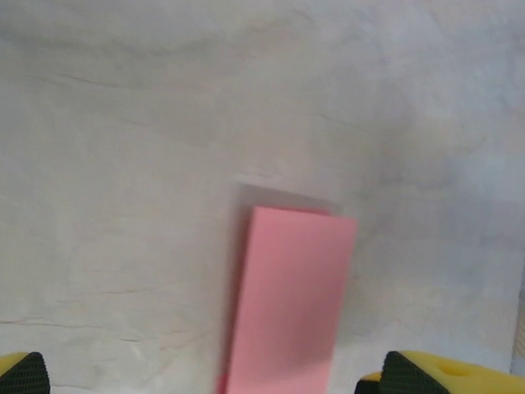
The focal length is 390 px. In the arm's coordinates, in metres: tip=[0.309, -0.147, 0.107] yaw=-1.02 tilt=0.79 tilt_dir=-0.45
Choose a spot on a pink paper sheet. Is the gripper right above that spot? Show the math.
Pink paper sheet: at (299, 251)
Going straight down, the gripper lands at: (69, 299)
Error right in the picture ~ 0.147 m
Error up in the picture ~ 0.007 m
Picture right, in the arm's axes = (cos(yaw), sin(yaw)) = (cos(-1.02), sin(-1.02)) = (0.523, -0.852)
Picture up, in the arm's axes = (-sin(yaw), cos(yaw)) = (0.852, 0.523)
Move = error right * picture right + error up * picture up = 0.147 * (0.523, -0.852) + 0.007 * (0.852, 0.523) = (0.083, -0.122) m
Goal = tip + move = (0.309, -0.147) + (0.083, -0.122) = (0.392, -0.269) m
Distance to move = sqrt(0.083**2 + (-0.122)**2) = 0.148 m
Lined up (within 0.02 m)? 0.148 >= 0.02, so no
